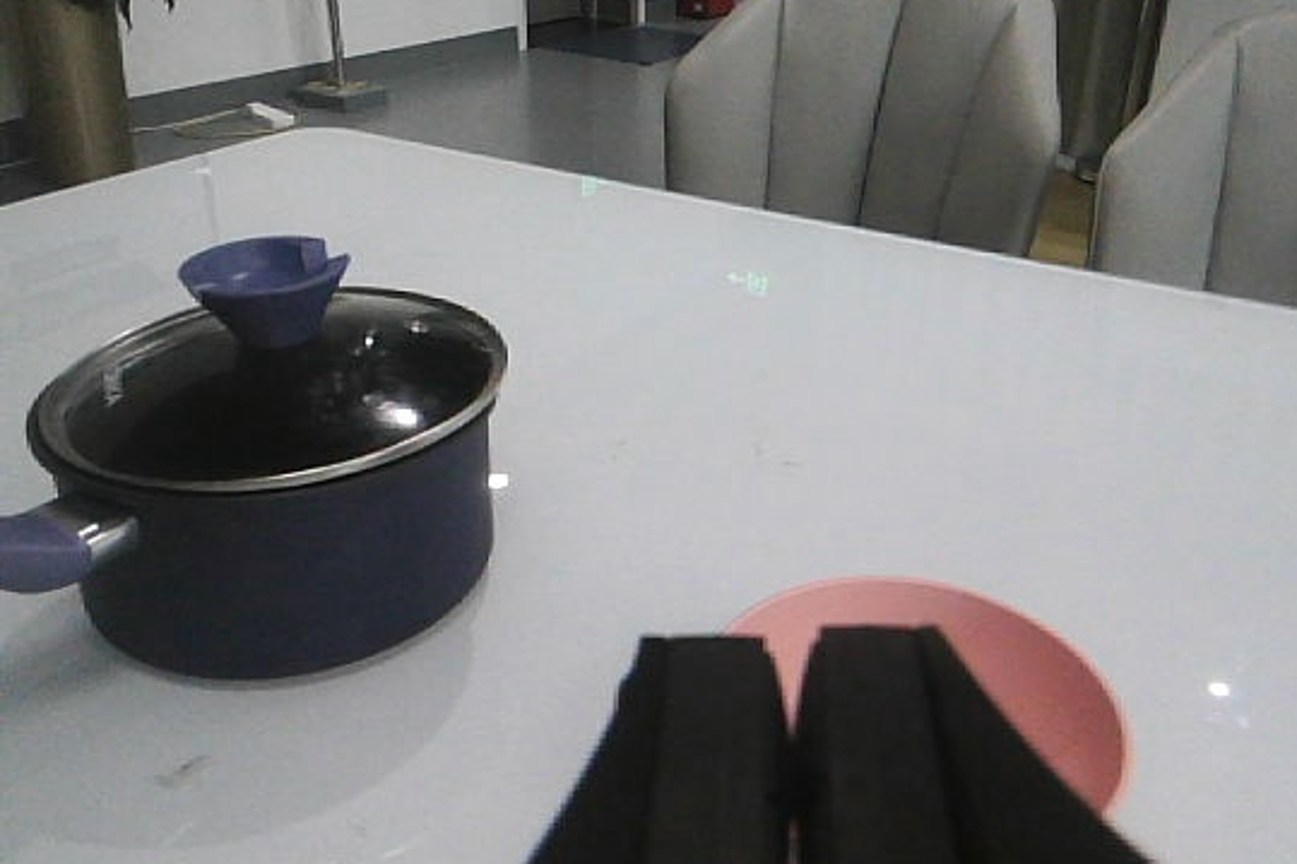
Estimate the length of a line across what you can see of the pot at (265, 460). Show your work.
Physical size ≈ 17.9 cm
Opposite edges: (65, 371), (482, 569)
Size in the image = √((482 − 65)² + (569 − 371)²) = 462 px
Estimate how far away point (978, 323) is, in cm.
81.0
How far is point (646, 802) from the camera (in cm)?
8.8
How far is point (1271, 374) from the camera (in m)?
0.759
